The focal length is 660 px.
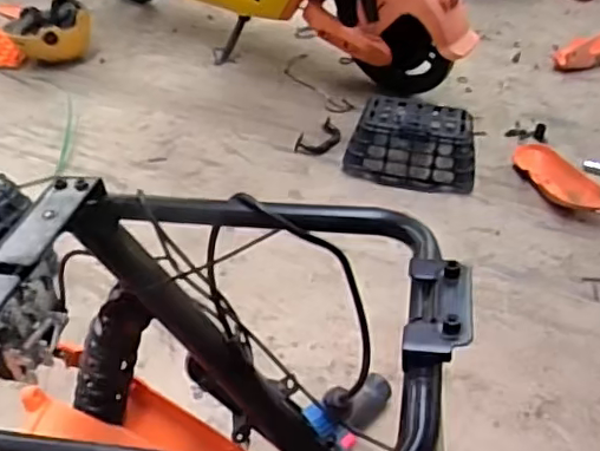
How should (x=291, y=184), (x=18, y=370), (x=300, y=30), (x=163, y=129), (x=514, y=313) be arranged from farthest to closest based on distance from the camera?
(x=300, y=30) → (x=163, y=129) → (x=291, y=184) → (x=514, y=313) → (x=18, y=370)

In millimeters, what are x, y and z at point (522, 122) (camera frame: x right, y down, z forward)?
(643, -298, 1945)

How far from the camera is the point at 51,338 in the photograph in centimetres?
41.3

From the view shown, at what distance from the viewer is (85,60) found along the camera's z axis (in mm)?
2116

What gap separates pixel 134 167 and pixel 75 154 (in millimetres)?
151

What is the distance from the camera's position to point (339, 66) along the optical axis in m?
2.168

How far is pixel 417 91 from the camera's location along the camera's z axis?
196.9 centimetres

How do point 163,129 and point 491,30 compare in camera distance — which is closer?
point 163,129

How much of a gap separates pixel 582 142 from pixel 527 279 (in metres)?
0.663

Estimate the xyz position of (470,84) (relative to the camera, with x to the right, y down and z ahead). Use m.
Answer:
(0.545, -0.450, 2.150)

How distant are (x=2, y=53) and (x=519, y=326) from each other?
1.765 m

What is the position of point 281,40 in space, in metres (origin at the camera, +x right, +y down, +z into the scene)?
(-0.063, -0.622, 2.258)

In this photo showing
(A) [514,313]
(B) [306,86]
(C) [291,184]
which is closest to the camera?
(A) [514,313]

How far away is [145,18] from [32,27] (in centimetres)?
53.3

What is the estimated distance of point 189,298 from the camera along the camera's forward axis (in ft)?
1.691

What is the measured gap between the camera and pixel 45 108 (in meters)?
1.850

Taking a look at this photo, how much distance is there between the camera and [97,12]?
2.535 meters

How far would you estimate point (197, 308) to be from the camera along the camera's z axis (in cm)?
52.0

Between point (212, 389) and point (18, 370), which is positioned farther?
point (212, 389)

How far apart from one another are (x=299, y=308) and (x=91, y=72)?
1.197 meters

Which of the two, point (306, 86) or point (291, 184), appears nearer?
point (291, 184)

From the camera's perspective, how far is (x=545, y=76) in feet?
7.140

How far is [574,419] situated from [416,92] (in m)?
1.126
